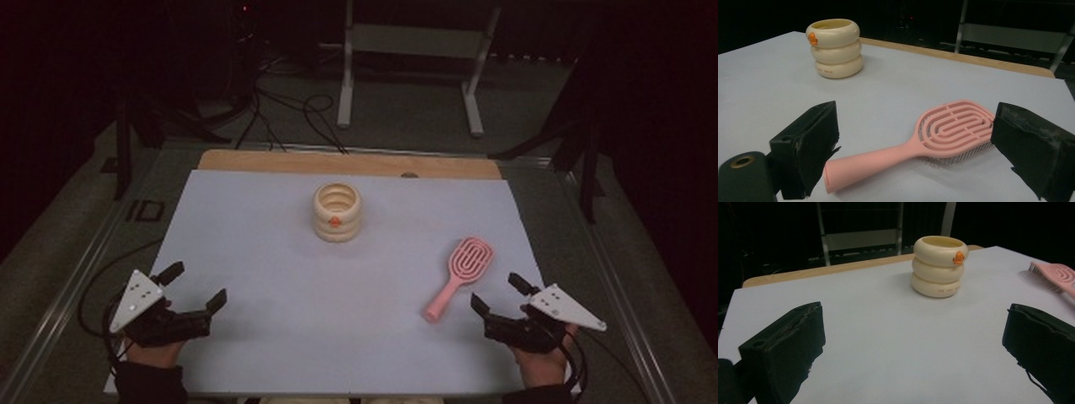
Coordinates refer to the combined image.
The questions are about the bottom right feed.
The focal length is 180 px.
**Question:** Does a 7.2 centimeters opening suffice to grasp the cup at x=938, y=266 across its width? True or false?
**Answer:** false

